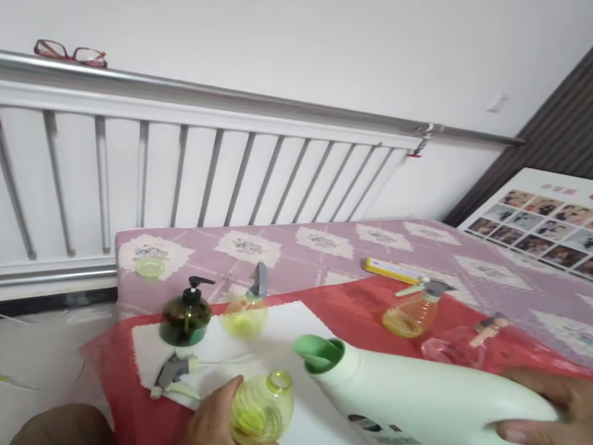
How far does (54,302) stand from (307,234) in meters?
1.007

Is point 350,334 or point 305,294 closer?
point 350,334

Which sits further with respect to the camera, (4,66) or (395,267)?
(395,267)

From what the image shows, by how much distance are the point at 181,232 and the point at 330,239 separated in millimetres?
532

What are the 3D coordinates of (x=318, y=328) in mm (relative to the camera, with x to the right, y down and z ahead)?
(41, 284, 595)

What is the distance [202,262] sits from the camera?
0.718 meters

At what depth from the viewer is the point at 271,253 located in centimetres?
86.2

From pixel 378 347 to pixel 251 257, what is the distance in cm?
39.6

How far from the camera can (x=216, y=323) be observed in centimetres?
52.4

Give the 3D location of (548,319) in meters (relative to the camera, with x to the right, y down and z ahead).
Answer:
(0.646, 0.343, 0.942)

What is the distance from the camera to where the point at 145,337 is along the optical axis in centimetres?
43.8

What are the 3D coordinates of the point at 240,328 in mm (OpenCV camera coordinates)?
(-107, 269, 526)

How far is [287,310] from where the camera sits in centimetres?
62.6

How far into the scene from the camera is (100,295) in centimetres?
99.2

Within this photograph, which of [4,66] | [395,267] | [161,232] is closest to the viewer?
[4,66]

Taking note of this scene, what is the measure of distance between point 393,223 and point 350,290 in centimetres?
71.8

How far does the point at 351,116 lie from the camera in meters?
0.979

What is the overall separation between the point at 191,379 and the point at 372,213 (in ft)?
3.896

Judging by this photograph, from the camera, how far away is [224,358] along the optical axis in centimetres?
45.1

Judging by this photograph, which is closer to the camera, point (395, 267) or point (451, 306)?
point (451, 306)

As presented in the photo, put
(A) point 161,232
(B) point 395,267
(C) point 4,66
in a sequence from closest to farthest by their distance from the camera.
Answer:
(C) point 4,66 → (A) point 161,232 → (B) point 395,267

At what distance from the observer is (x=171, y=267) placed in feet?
2.127

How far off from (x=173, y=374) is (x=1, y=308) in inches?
35.75
